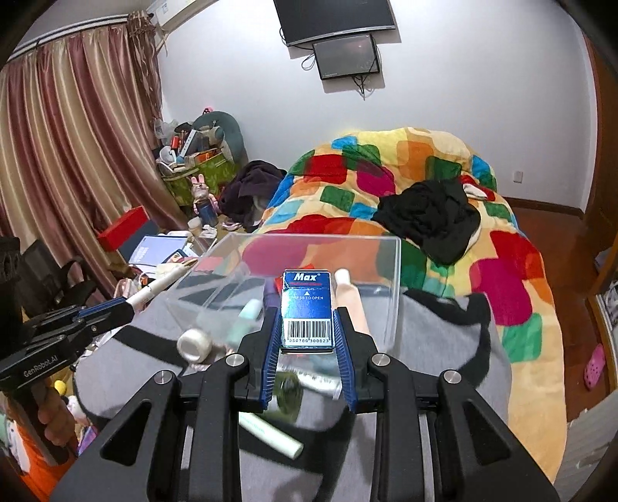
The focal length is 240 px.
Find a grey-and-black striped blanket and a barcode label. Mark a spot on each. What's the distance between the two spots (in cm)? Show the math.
Grey-and-black striped blanket: pixel (443, 336), depth ≈ 21.9 cm
Barcode label: pixel (308, 332), depth ≈ 11.8 cm
Offset in the image plane ≈ 16.0 cm
Depth offset = 21.9 − 11.8 = 10.1 cm
Straight-line distance = √(offset in the image plane² + depth offset²) = √(16.0² + 10.1²) = 18.9 cm
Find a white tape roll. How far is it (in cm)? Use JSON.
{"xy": [194, 344], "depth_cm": 23.9}
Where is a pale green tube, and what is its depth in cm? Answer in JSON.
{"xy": [270, 432], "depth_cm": 16.2}
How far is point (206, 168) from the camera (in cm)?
158.6
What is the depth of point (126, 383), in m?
0.22
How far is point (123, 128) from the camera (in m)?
1.27
